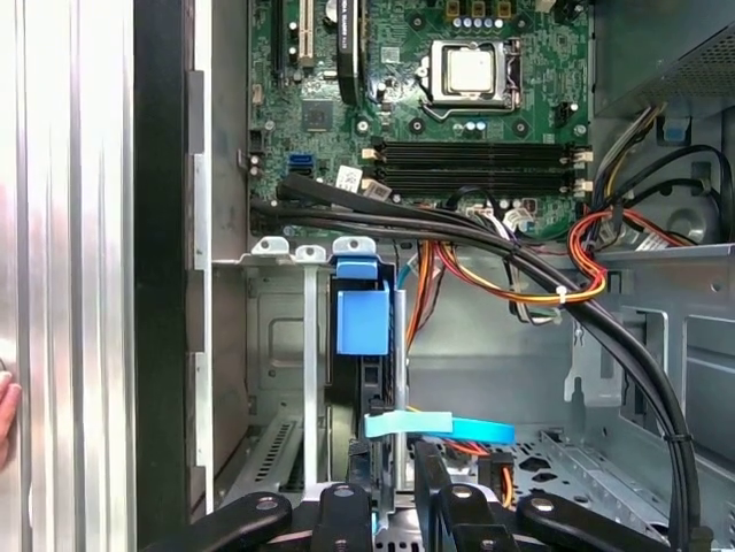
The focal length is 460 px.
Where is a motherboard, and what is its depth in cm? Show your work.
Location: (388, 100)
Opposite edges: (251, 116), (587, 119)
Size in pixels = √((587 - 251)² + (119 - 116)²) = 336 px
True size ≈ 24.3 cm
Distance = focal length · true size / size in pixels = 460 · 24.3 / 336 = 33.3 cm
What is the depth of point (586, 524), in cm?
9.7
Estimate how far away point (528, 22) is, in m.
0.326
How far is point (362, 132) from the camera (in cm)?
32.3
